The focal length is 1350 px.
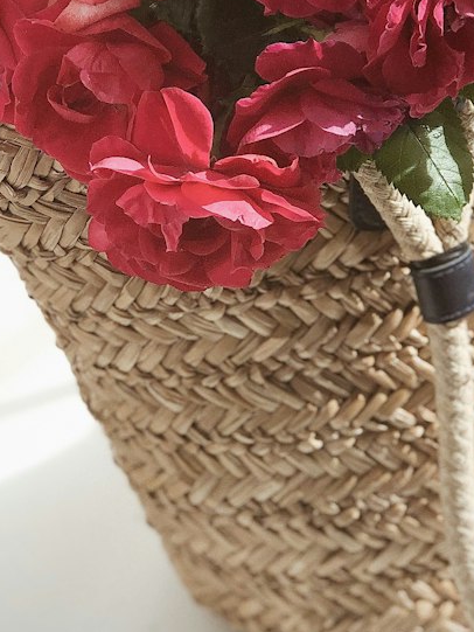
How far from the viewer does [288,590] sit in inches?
28.5

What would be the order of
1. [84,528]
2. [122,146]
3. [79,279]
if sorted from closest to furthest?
[122,146], [79,279], [84,528]

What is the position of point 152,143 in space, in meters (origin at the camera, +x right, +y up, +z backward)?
(-0.03, 0.06, -0.48)

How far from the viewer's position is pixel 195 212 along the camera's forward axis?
0.46 metres

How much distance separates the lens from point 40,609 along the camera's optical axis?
835mm

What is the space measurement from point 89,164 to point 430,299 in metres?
0.16

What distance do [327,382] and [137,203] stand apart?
202mm

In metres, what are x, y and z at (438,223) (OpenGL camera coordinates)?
(0.09, 0.04, -0.58)

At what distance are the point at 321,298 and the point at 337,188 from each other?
0.19 ft

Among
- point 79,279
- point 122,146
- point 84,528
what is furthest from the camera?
point 84,528

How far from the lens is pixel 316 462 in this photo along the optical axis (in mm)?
665

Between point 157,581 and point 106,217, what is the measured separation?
0.42 metres

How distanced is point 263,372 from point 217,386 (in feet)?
0.07

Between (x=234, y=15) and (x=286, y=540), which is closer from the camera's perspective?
(x=234, y=15)

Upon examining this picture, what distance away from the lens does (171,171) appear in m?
0.48

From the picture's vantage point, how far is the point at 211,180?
18.5 inches

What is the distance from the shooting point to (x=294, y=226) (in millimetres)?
496

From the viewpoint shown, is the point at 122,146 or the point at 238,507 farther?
the point at 238,507

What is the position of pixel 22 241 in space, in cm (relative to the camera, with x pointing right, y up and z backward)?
(-10, 3, -60)

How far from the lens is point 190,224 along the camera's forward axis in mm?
494

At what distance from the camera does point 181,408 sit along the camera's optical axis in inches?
25.8

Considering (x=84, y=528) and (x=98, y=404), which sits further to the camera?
(x=84, y=528)

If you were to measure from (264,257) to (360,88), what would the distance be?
7 cm
